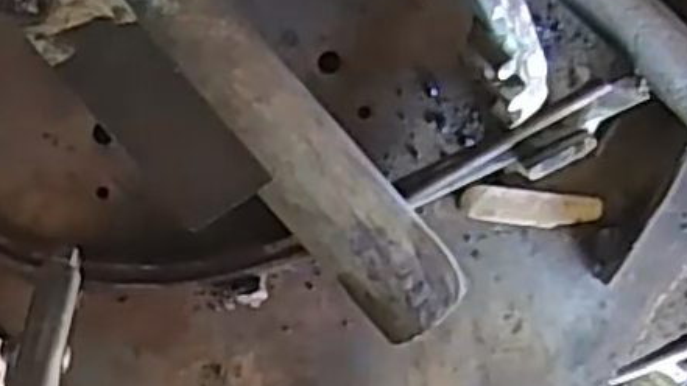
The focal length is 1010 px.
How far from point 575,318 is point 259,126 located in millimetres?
140

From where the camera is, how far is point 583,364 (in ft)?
1.19

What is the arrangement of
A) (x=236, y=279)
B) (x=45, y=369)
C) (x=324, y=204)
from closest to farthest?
1. (x=45, y=369)
2. (x=324, y=204)
3. (x=236, y=279)

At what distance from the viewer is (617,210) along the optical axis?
13.93 inches

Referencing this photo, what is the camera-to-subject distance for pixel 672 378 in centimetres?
66.5

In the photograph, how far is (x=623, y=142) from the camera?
35.3 cm

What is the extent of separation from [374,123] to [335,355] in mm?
81

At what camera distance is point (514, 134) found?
31.8 cm

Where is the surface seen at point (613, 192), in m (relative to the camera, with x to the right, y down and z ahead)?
(0.093, 0.000, 0.355)

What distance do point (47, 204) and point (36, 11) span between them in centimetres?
11.4

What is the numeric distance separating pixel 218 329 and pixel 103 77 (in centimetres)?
13.4

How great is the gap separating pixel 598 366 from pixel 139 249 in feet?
0.54

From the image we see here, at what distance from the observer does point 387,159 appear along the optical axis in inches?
13.63

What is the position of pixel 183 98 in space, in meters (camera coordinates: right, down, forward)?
(-0.038, -0.022, 0.237)

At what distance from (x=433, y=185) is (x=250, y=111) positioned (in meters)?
0.07

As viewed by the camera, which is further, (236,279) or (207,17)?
(236,279)

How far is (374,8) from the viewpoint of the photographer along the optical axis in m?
0.34

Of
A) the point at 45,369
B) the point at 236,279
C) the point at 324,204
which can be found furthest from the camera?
the point at 236,279

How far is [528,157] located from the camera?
32.2cm

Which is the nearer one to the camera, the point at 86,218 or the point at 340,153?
the point at 340,153

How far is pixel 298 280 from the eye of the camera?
0.35m

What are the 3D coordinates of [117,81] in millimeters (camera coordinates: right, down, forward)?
(-53, -26, 235)

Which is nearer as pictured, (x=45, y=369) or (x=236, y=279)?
(x=45, y=369)
